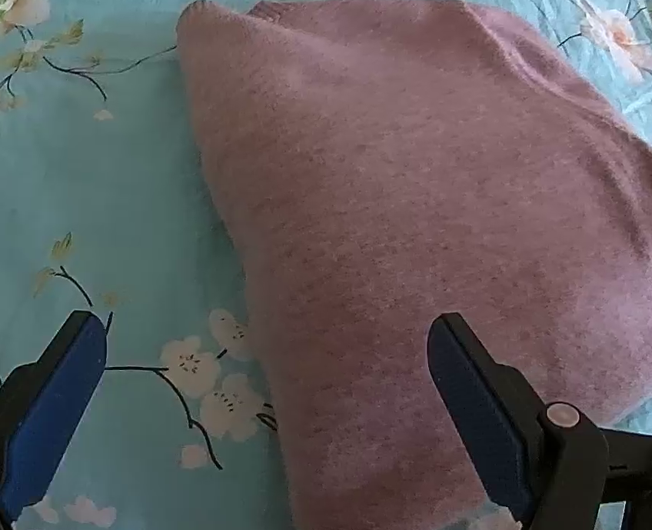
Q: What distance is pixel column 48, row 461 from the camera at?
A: About 7.2 centimetres.
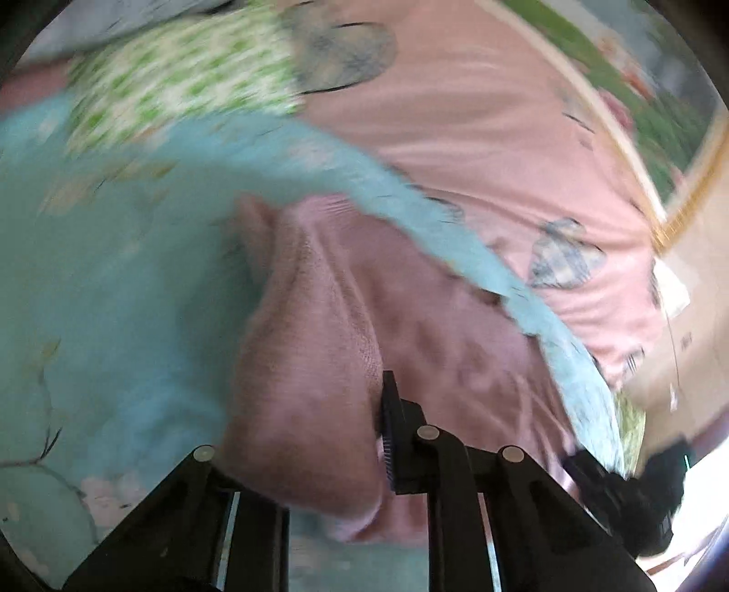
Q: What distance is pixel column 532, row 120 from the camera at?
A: About 31.2 centimetres.
